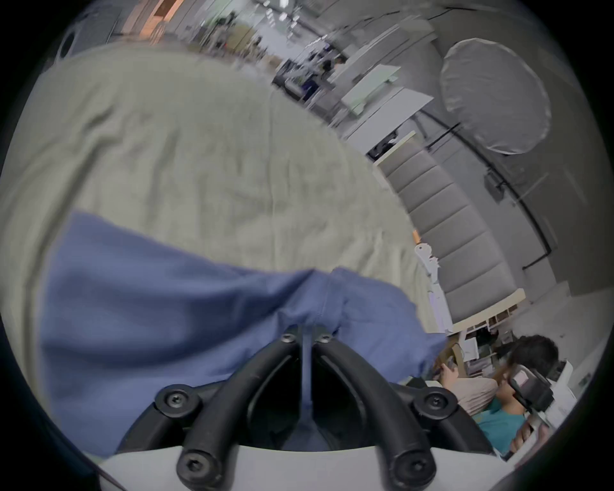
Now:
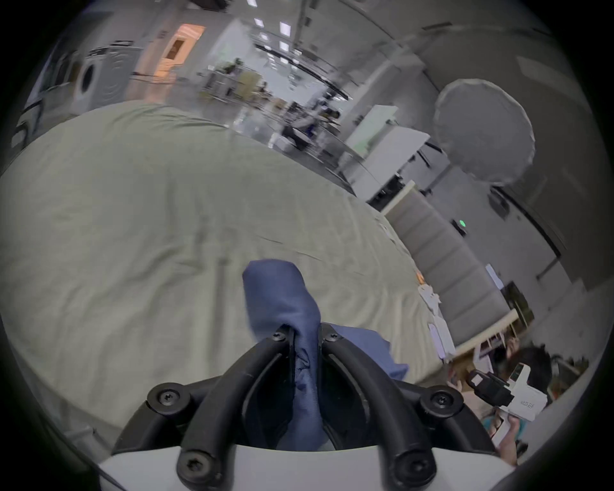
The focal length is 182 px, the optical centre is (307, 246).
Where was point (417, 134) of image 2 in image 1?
[419, 95]
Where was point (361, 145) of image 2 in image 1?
[357, 103]
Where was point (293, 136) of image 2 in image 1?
[285, 88]
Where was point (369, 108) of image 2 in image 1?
[370, 68]
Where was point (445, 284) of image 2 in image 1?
[444, 249]
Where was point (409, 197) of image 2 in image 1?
[408, 146]
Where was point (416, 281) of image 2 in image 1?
[412, 240]
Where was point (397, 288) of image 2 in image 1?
[392, 237]
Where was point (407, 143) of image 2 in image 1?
[407, 102]
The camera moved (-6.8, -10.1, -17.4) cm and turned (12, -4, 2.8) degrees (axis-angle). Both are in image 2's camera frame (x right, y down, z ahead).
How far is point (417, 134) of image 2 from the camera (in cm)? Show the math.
Same point in image 1: (419, 95)
Lens distortion: too large to triangulate
Depth ≈ 236.6 cm
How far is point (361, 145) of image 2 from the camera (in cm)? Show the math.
Same point in image 1: (357, 103)
Lens distortion: too large to triangulate
Depth ≈ 354.1 cm
